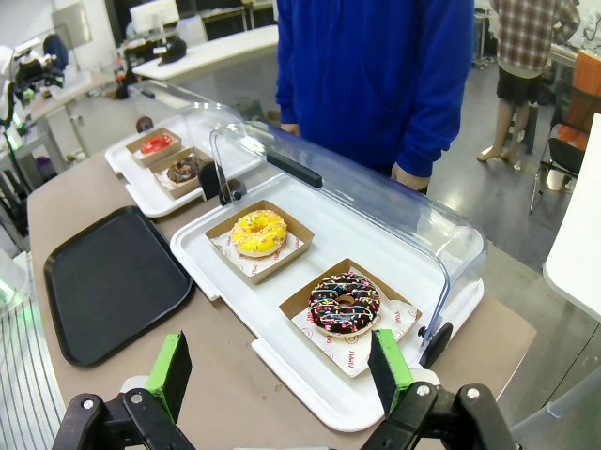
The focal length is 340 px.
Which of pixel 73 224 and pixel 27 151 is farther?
pixel 27 151

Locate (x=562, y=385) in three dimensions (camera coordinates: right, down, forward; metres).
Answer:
(1.053, 0.619, 0.963)

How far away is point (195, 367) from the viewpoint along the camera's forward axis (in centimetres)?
41.9

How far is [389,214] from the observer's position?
32.9 cm

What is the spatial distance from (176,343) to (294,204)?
53.8cm

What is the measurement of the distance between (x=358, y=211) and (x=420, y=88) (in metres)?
0.369

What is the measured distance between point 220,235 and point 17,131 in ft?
7.115

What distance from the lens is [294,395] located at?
384 millimetres

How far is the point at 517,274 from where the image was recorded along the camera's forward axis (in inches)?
55.44

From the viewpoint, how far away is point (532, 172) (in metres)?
2.037

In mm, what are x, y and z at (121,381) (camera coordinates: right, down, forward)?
(-255, 213, 404)

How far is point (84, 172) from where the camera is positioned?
87.6cm

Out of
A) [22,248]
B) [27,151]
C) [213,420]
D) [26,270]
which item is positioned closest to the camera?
[213,420]

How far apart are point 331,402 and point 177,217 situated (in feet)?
1.546

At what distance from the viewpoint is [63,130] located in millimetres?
3317

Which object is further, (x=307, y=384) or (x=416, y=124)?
(x=416, y=124)

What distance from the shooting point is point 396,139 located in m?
0.678

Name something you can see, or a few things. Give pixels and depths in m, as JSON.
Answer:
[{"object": "yellow donut", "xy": [258, 232], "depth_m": 0.548}, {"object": "black tray", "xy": [104, 280], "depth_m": 0.549}, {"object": "sprinkled chocolate donut", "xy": [344, 304], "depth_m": 0.424}]
